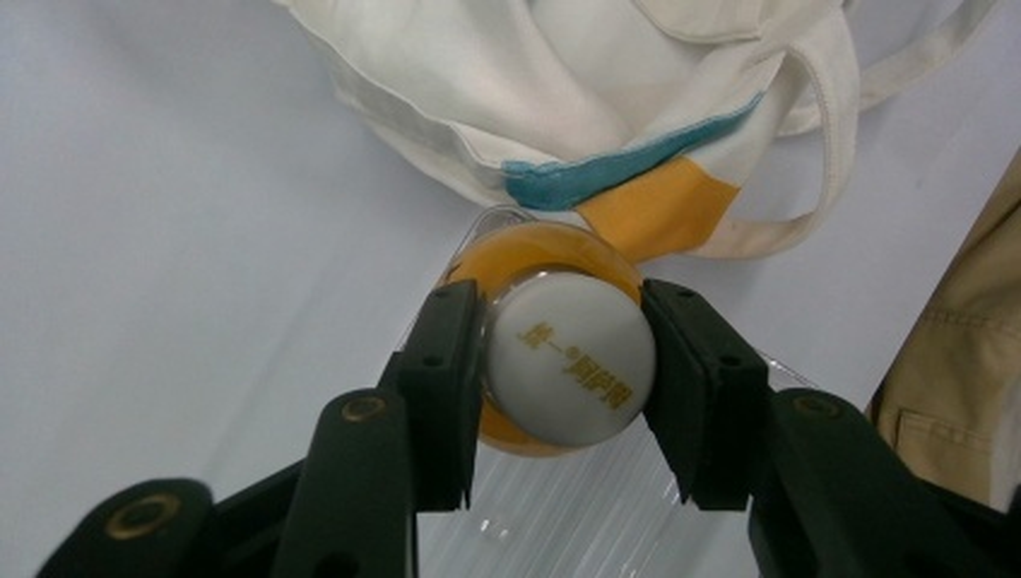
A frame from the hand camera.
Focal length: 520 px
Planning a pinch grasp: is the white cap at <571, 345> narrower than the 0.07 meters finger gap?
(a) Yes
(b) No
a
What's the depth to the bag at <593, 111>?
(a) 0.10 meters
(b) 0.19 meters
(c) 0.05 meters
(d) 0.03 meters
b
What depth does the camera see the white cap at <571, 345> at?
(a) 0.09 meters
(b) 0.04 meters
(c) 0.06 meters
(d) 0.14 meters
a
